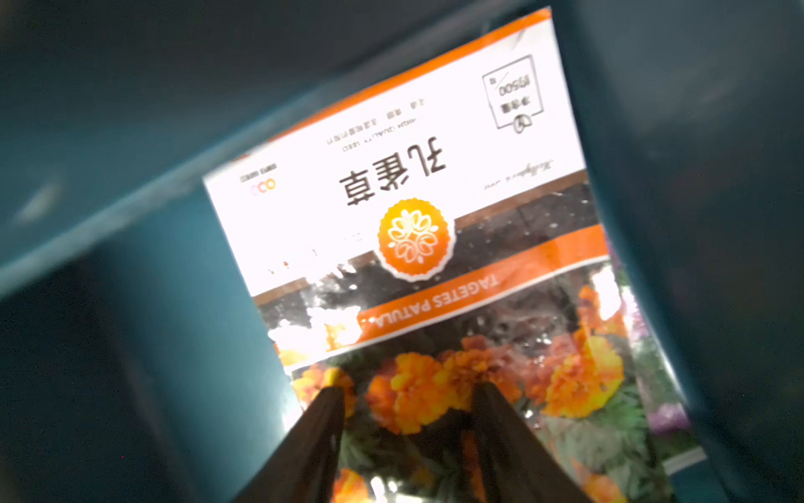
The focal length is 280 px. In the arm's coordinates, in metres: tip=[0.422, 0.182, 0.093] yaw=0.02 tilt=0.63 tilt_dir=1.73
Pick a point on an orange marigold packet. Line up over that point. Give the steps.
Orange marigold packet: pixel (413, 219)
Spot straight below the gripper: (405, 408)
Offset right in the image ≈ 0.003 m
Offset up in the image ≈ 0.058 m
Image right, in the arm's axes = (cos(yaw), sin(yaw)) = (cos(0.02), sin(0.02)) = (1.000, 0.020)
Image up, in the arm's axes = (-sin(yaw), cos(yaw)) = (-0.020, 1.000)
Move = offset right * image right + offset up * image up = 0.003 * (1.000, 0.020) + 0.058 * (-0.020, 1.000) = (0.002, 0.058) m
New position = tip + move = (0.422, 0.182) + (0.002, 0.058) = (0.424, 0.240) m
Distance to move = sqrt(0.002^2 + 0.058^2) = 0.058 m
Lined up before the move (within 0.02 m)? 0.058 >= 0.02, so no
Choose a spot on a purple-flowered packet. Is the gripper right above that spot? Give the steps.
Purple-flowered packet: pixel (666, 418)
Spot straight below the gripper: (405, 408)
Offset right in the image ≈ 0.089 m
Offset up in the image ≈ -0.003 m
Image right, in the arm's axes = (cos(yaw), sin(yaw)) = (cos(0.02), sin(0.02)) = (1.000, 0.020)
Image up, in the arm's axes = (-sin(yaw), cos(yaw)) = (-0.020, 1.000)
Move = offset right * image right + offset up * image up = 0.089 * (1.000, 0.020) + (-0.003) * (-0.020, 1.000) = (0.089, -0.001) m
New position = tip + move = (0.422, 0.182) + (0.089, -0.001) = (0.511, 0.181) m
Distance to move = sqrt(0.089^2 + (-0.001)^2) = 0.089 m
Lined up (within 0.02 m)? 0.089 >= 0.02, so no
